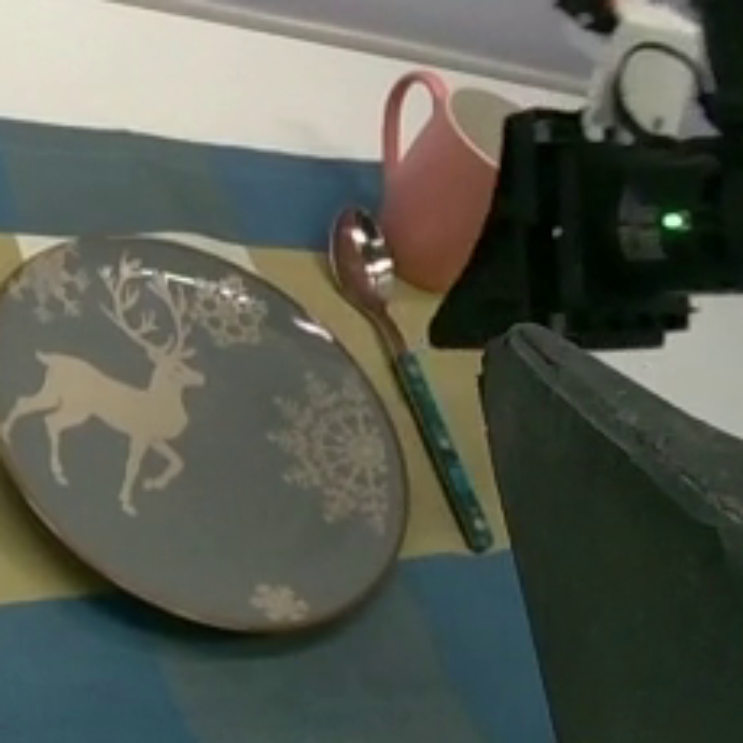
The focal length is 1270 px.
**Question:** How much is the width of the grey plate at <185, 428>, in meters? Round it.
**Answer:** Approximately 0.21 meters

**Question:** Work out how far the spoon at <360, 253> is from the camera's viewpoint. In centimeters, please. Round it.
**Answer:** Approximately 71 centimeters

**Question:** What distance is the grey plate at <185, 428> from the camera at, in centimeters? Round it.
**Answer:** Approximately 58 centimeters

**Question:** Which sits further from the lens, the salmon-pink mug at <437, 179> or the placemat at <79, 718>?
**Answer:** The salmon-pink mug

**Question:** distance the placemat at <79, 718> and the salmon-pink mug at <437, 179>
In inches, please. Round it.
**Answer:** Approximately 14 inches

